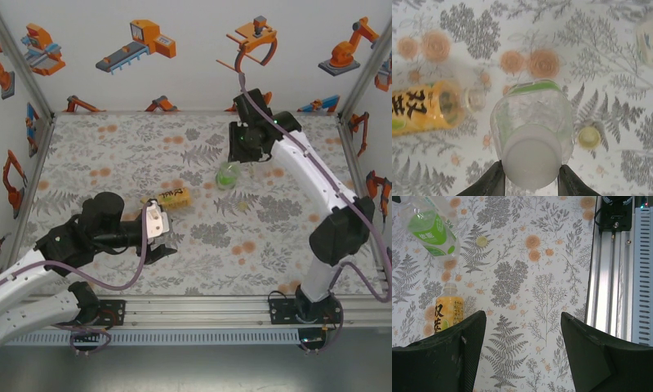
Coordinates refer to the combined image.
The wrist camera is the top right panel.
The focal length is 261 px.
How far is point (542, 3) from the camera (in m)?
0.307
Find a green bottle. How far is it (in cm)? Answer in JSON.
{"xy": [533, 106], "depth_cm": 16.7}
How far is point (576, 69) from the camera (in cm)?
32.3
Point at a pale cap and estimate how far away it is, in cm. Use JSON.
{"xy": [531, 159], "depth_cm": 13.7}
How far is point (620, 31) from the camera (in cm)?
30.1
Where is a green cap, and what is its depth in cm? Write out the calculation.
Location: (589, 136)
Endpoints: (580, 129), (597, 146)
Apparent size = √((597 − 580)² + (146 − 129)²) = 24 px
True size ≈ 3.1 cm
Distance from the camera = focal length × true size ÷ apparent size = 261 × 3.1 ÷ 24 = 33.7 cm
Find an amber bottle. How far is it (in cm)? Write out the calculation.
Location: (395, 112)
Endpoints: (403, 89), (409, 132)
Apparent size = √((409 − 403)² + (132 − 89)²) = 43 px
True size ≈ 5.4 cm
Distance from the camera = focal length × true size ÷ apparent size = 261 × 5.4 ÷ 43 = 32.8 cm
